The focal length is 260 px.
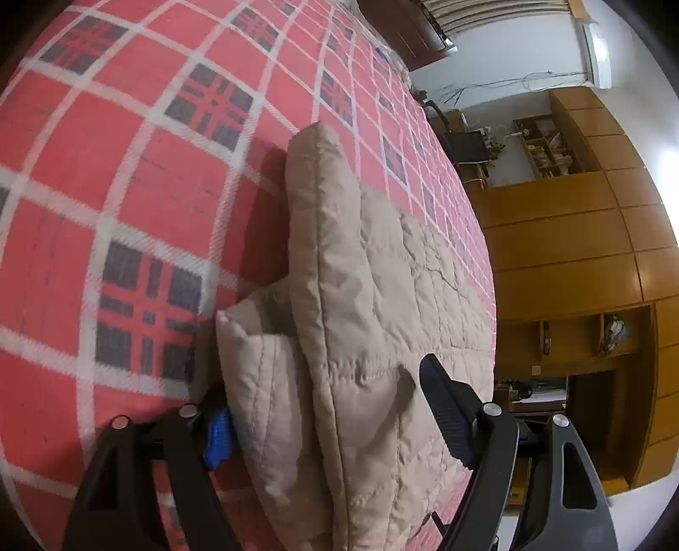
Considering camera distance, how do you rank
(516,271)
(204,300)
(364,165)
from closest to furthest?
(204,300)
(364,165)
(516,271)

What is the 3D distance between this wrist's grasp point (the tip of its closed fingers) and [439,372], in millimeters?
52

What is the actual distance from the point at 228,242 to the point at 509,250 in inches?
78.62

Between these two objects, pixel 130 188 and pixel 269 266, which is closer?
pixel 130 188

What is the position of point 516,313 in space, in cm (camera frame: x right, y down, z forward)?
(121.0, 17.0, 148.2)

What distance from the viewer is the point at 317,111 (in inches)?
5.88

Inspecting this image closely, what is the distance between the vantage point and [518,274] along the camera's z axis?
1520mm

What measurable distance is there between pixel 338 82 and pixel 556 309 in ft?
6.105

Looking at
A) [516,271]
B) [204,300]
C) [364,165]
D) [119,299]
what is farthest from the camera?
[516,271]

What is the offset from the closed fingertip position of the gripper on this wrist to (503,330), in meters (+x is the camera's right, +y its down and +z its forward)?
(1.245, 0.286, 1.554)

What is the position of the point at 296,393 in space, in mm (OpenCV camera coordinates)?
(-15, 36, 84)

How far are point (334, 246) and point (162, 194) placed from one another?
0.225 feet

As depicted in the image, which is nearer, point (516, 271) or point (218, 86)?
point (218, 86)

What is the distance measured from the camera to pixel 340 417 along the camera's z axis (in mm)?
85

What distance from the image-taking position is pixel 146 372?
2.56 inches

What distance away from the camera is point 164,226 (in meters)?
0.075

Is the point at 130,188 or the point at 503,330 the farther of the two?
the point at 503,330

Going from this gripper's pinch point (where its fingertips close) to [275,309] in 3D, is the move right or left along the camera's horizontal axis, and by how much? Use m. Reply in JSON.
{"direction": "left", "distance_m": 0.024}

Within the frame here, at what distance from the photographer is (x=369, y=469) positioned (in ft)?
0.284

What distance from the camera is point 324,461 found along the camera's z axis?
83mm

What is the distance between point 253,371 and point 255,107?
0.127 metres

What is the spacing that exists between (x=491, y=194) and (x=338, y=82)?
211.8 centimetres

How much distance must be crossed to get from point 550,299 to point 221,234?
1.929 m

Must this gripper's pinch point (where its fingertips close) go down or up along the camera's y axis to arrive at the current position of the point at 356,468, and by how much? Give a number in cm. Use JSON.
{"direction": "down", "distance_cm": 3.5}

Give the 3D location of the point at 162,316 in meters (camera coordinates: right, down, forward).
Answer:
(-0.059, 0.010, 0.073)

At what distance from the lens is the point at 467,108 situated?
2178 millimetres

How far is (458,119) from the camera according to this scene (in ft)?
7.026
